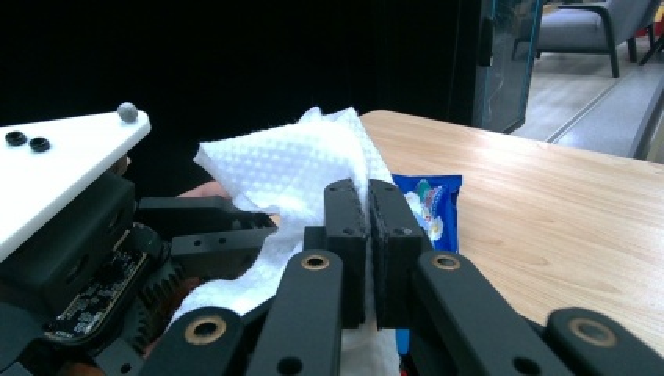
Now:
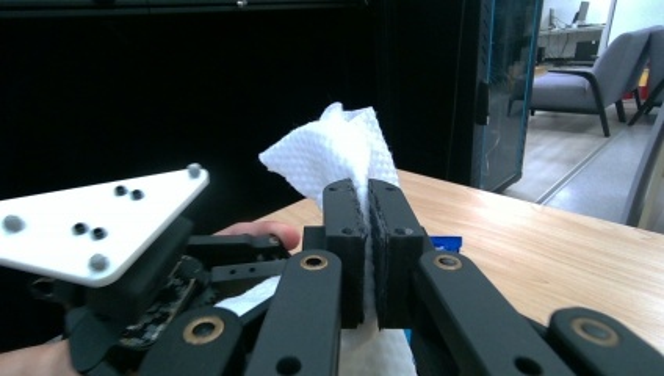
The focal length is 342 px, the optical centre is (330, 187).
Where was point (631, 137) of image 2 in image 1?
[642, 77]
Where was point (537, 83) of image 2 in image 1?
[546, 22]
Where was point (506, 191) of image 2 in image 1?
[509, 134]
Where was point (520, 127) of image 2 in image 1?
[525, 71]
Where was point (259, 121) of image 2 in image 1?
[248, 69]
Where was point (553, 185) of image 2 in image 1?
[557, 130]
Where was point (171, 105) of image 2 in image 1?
[151, 53]
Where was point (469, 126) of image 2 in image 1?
[471, 68]
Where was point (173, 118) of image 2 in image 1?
[154, 67]
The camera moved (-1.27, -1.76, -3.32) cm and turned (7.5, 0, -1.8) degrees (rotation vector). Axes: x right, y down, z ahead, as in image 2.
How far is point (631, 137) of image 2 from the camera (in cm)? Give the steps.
Match in image 1: (642, 77)
Lens distortion: small
Corrected for the turn = (642, 77) rotated by (-7.5, 0, 1.8) degrees = (635, 134)
Parallax in x = 635 - 631 = 4 px, too small to triangulate
Depth ~ 255.5 cm
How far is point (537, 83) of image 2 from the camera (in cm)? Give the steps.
Match in image 1: (546, 22)
Lens distortion: small
Corrected for the turn = (546, 22) rotated by (-7.5, 0, 1.8) degrees = (539, 81)
Parallax in x = 539 - 537 = 2 px, too small to triangulate
Depth ~ 273.8 cm
